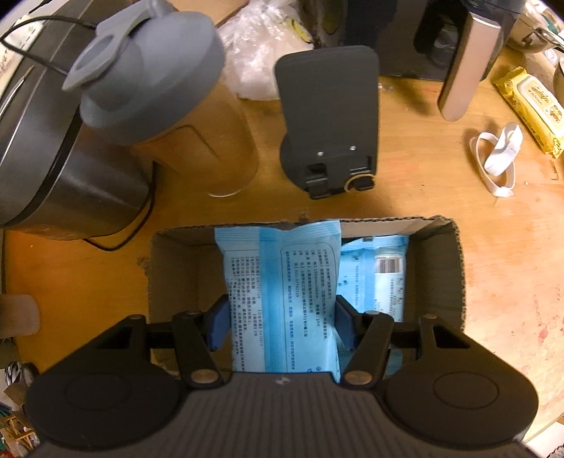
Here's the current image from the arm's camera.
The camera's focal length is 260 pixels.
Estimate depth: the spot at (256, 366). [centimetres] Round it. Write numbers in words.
Eleven centimetres
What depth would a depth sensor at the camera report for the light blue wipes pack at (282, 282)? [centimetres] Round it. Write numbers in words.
Twelve centimetres
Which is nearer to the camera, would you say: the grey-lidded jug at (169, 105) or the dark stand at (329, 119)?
The grey-lidded jug
